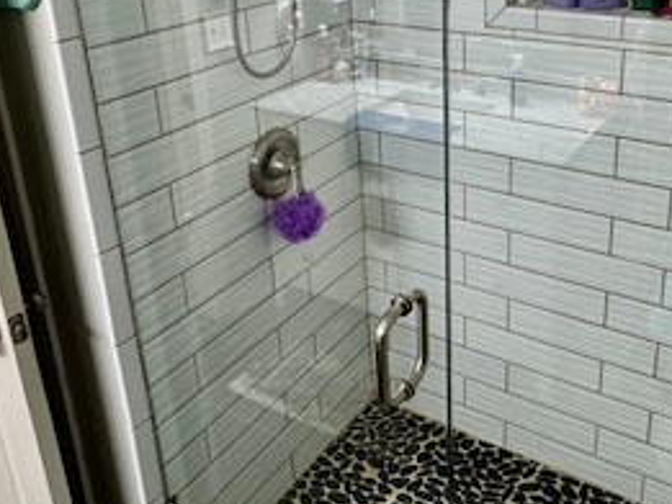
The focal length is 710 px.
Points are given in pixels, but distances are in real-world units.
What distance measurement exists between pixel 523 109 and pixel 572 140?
14cm

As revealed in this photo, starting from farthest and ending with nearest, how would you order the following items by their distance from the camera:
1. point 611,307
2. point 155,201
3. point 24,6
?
point 611,307 → point 155,201 → point 24,6

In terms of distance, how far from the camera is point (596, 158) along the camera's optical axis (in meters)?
1.65

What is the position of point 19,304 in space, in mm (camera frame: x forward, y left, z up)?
(1400, 545, -73)

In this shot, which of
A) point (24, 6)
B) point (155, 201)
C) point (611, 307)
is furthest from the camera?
point (611, 307)

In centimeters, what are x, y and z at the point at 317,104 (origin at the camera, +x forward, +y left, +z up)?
(184, 4, 39)

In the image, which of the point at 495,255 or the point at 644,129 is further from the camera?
the point at 495,255

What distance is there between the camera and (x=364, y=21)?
1.82 m

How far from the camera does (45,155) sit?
4.45 feet

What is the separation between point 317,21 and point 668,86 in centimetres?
87

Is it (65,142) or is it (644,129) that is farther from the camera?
(644,129)

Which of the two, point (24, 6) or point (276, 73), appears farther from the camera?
point (276, 73)

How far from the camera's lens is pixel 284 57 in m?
1.71

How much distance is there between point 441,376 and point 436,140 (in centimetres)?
74

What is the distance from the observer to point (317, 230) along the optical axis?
1.93 meters

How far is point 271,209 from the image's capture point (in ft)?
5.95

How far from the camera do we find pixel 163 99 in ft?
4.78

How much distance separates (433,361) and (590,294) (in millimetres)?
547

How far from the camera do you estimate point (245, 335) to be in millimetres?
1876

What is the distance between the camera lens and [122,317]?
58.5 inches

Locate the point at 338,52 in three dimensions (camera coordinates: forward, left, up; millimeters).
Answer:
(1831, -10, 530)

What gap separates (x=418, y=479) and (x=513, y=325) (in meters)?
0.51

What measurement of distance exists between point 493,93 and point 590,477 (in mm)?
1113
